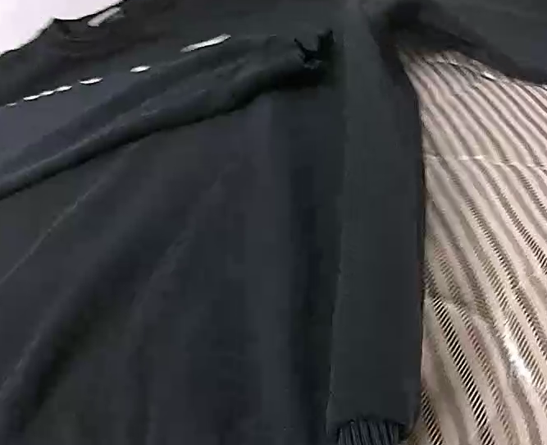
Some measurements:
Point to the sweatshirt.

[68, 283]

